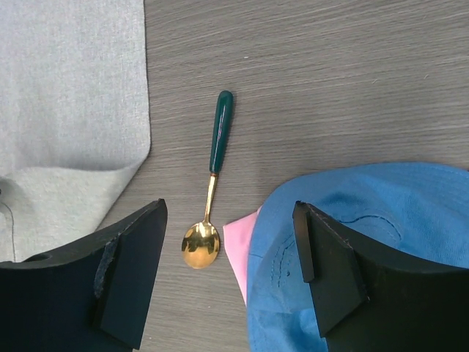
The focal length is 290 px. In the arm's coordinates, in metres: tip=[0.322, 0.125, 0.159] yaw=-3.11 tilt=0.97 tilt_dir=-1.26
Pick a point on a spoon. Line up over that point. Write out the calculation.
Spoon: at (201, 242)
Going straight down, the gripper lands at: (279, 201)
Error right in the image ≈ -0.082 m
Error up in the image ≈ -0.043 m
Image right, in the arm's axes = (cos(yaw), sin(yaw)) = (cos(-3.11), sin(-3.11)) = (-1.000, -0.032)
Image up, in the arm's axes = (-sin(yaw), cos(yaw)) = (0.032, -1.000)
Move = error right * image right + error up * image up = -0.082 * (-1.000, -0.032) + (-0.043) * (0.032, -1.000) = (0.081, 0.046) m
Goal = tip + move = (0.322, 0.125) + (0.081, 0.046) = (0.403, 0.171) m
Length of the move = sqrt(0.081^2 + 0.046^2) = 0.093 m
Lined up to begin with (within 0.02 m)? 0.093 >= 0.02, so no
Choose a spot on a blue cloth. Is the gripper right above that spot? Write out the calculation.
Blue cloth: at (411, 205)
Going straight down, the gripper lands at: (279, 201)
Error right in the image ≈ 0.091 m
Error up in the image ≈ 0.002 m
Image right, in the arm's axes = (cos(yaw), sin(yaw)) = (cos(-3.11), sin(-3.11)) = (-1.000, -0.032)
Image up, in the arm's axes = (-sin(yaw), cos(yaw)) = (0.032, -1.000)
Move = error right * image right + error up * image up = 0.091 * (-1.000, -0.032) + 0.002 * (0.032, -1.000) = (-0.091, -0.005) m
Goal = tip + move = (0.322, 0.125) + (-0.091, -0.005) = (0.231, 0.120) m
Length of the move = sqrt((-0.091)^2 + (-0.005)^2) = 0.091 m
Lined up (within 0.02 m)? 0.091 >= 0.02, so no
